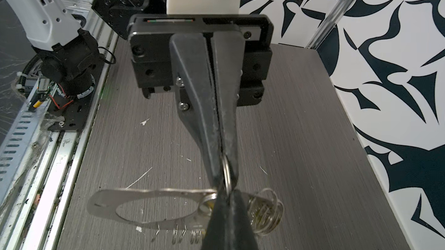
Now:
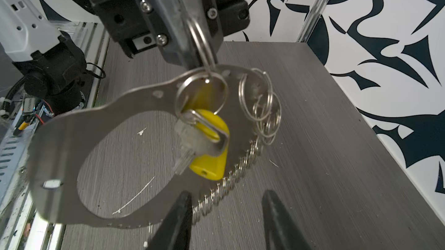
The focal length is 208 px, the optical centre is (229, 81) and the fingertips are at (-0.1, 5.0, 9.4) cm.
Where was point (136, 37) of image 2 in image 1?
[158, 86]
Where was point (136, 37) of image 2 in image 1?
[159, 86]
